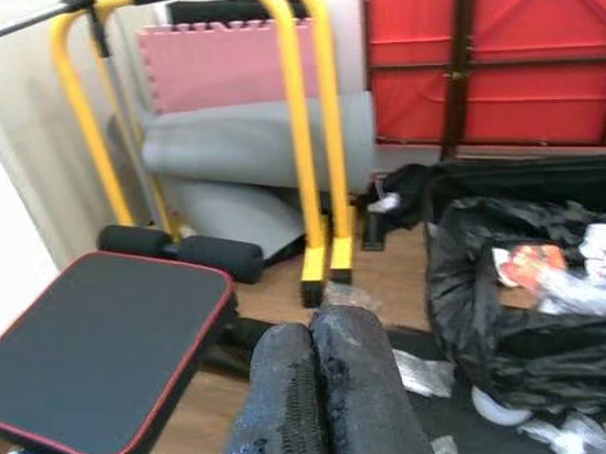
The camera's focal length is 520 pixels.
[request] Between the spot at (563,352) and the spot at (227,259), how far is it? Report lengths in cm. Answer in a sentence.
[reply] The straight-line distance between the spot at (227,259) and the spot at (563,352) is 62.1 centimetres.
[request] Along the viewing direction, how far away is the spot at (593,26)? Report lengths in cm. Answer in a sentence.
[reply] From the viewpoint of this photo, the spot at (593,26) is 117.0 centimetres away.
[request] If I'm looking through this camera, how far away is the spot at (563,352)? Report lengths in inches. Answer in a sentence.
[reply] From the viewpoint of this photo, the spot at (563,352) is 35.8 inches away.
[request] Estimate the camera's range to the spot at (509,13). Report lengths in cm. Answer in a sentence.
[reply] The spot at (509,13) sits 119.4 centimetres from the camera.
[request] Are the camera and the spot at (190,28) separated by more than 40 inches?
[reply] Yes.
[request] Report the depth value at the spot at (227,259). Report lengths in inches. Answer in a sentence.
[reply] Measured from the camera, the spot at (227,259) is 28.0 inches away.
